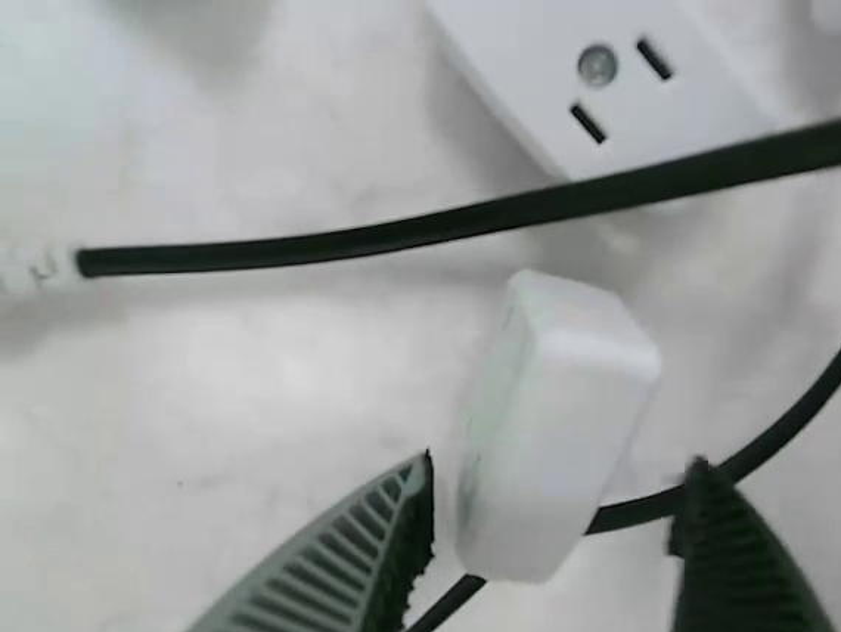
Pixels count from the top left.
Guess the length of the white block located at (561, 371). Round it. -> It measures roughly 5 centimeters.
